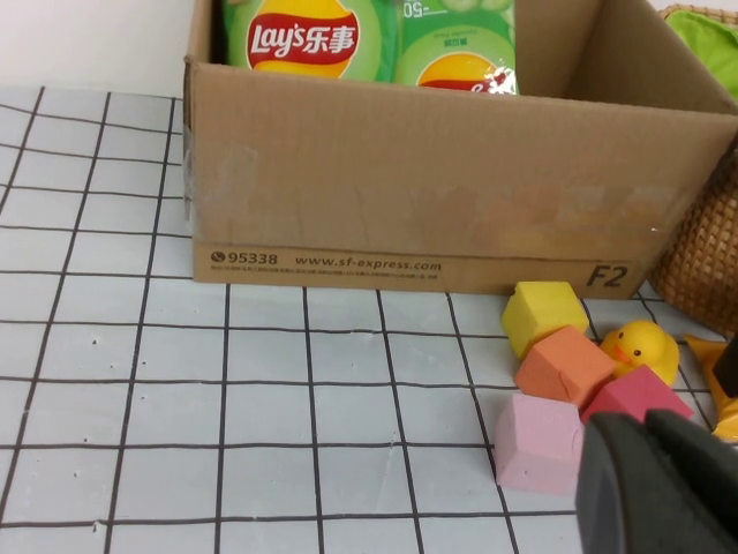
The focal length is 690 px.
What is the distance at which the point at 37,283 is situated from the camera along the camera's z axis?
0.43m

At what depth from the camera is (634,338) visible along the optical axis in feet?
1.42

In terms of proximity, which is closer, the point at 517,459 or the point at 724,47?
the point at 517,459

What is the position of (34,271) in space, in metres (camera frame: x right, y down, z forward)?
(-0.207, -0.010, 0.439)

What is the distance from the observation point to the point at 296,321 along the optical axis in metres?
0.45

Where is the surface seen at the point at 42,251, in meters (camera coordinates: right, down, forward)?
(-0.209, -0.024, 0.453)

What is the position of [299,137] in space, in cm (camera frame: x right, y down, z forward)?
(-3.6, -8.0, 37.2)

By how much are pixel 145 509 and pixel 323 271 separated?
0.18 meters

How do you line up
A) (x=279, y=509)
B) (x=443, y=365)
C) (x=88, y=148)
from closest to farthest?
(x=279, y=509) < (x=443, y=365) < (x=88, y=148)

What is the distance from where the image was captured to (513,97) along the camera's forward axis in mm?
366

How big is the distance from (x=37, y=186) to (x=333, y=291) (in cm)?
22.5

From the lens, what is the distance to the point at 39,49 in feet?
1.84

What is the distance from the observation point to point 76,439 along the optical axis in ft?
1.18

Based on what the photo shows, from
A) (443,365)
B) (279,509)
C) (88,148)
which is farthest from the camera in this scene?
(88,148)

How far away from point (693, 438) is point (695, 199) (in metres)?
0.38

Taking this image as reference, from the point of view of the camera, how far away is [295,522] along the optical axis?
0.35 meters

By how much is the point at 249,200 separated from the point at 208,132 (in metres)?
0.05

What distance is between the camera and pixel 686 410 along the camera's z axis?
39.8 centimetres

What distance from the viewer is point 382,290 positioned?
1.569 ft

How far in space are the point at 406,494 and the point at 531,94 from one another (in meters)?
0.37

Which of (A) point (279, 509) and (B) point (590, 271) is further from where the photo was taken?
(B) point (590, 271)

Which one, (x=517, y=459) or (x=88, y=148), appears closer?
(x=517, y=459)

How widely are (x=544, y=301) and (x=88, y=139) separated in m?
0.37
